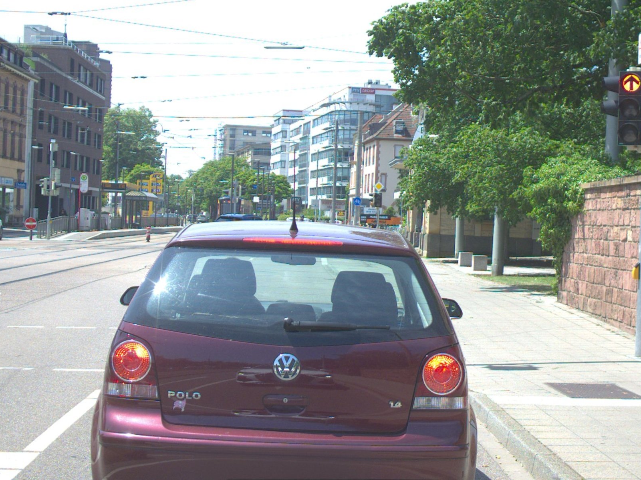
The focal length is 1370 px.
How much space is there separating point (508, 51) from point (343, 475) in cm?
2361

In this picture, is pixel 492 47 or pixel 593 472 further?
pixel 492 47

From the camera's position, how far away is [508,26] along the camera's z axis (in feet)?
96.3

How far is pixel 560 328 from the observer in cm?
1911

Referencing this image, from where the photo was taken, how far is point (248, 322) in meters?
5.76

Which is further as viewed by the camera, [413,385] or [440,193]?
[440,193]

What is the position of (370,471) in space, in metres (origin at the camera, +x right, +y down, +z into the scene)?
(0.20, 0.89, 5.33)

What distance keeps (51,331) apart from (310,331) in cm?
1143

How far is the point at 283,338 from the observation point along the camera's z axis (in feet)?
17.7

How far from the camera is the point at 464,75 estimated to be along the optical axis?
30.0 m

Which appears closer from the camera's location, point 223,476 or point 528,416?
point 223,476

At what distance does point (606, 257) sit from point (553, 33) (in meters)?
8.68

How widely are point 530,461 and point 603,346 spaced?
27.4ft

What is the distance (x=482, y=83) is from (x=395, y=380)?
25.4 metres

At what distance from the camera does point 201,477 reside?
209 inches

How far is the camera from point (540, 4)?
24.2 m

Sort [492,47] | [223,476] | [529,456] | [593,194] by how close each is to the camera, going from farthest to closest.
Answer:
[492,47] → [593,194] → [529,456] → [223,476]

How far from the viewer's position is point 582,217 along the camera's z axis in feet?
73.8

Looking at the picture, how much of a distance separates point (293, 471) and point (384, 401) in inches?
17.7

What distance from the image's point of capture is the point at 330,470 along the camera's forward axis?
5.37 meters

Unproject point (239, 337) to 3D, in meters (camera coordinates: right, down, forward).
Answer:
(-0.33, 0.39, 5.60)

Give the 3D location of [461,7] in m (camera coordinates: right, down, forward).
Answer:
(2.71, -4.46, 26.39)

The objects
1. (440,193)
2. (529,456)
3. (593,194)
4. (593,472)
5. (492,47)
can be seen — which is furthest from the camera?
(440,193)
